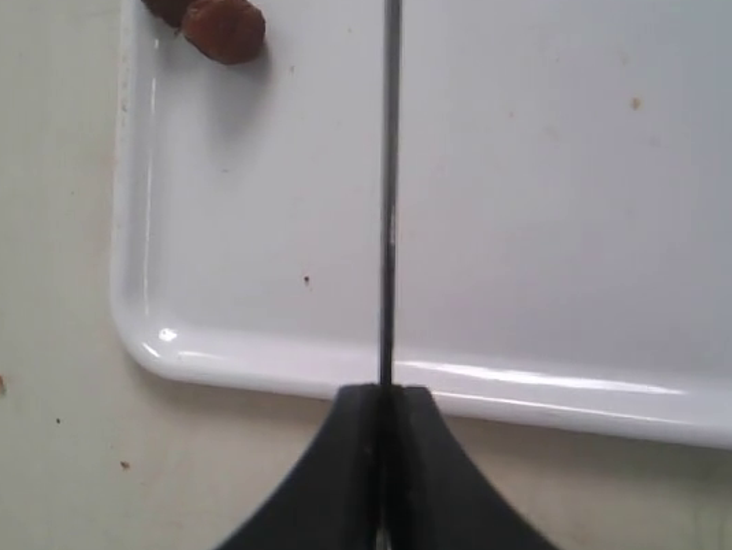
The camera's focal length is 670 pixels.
In this picture, how far from the camera is the point at [278, 326]?
[1] 491 mm
[2] 251 mm
[3] 963 mm
Answer: [2] 251 mm
At what distance from the camera does the point at [427, 205] appear?
[1] 141 mm
[2] 234 mm
Answer: [2] 234 mm
How far would I have to move to get from the point at [517, 43] to the point at [560, 255] in a straight line?
[1] 72 mm
[2] 125 mm
[3] 214 mm
Answer: [1] 72 mm
